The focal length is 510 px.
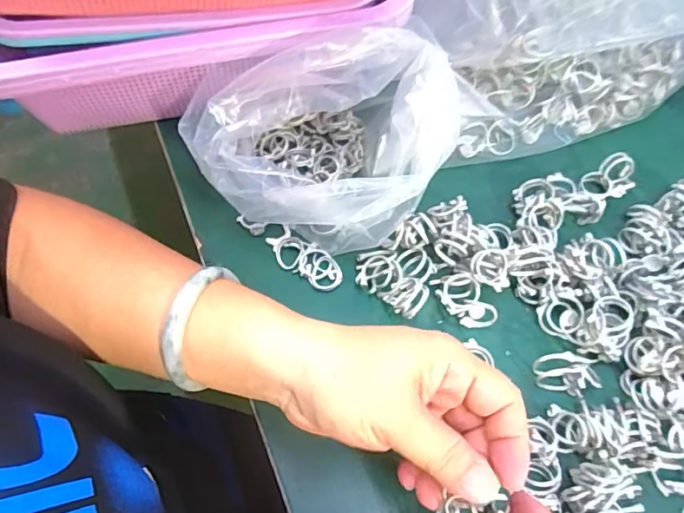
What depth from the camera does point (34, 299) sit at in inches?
9.77

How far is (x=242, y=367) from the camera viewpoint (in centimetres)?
23.6

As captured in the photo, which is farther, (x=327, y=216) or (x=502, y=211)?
(x=502, y=211)

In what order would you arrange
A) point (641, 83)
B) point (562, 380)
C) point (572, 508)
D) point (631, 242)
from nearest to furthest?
1. point (572, 508)
2. point (562, 380)
3. point (631, 242)
4. point (641, 83)

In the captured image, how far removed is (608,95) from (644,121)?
0.122ft

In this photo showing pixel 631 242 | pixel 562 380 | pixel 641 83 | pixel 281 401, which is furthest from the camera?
pixel 641 83

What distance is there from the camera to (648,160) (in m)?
0.419

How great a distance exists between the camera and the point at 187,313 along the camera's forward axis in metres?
0.241

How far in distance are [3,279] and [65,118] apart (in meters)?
0.157

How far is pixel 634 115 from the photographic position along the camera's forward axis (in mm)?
433

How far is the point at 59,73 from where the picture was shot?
0.302 meters

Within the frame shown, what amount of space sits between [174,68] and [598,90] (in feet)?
1.010

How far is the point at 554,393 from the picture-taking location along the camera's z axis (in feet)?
1.059

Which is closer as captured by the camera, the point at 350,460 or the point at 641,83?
the point at 350,460

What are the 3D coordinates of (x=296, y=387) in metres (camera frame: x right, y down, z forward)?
(-0.022, 0.060, 0.224)

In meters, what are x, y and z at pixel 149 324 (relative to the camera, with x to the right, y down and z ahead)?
(-0.097, 0.034, 0.242)

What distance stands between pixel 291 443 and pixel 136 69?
24.9cm

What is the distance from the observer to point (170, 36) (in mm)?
317

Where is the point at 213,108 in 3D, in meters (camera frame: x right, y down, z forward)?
(-0.084, -0.093, 0.328)

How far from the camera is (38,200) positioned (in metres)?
0.268

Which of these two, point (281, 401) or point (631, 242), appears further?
point (631, 242)

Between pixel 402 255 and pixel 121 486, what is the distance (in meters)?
0.226

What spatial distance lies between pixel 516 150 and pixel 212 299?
27.4 centimetres
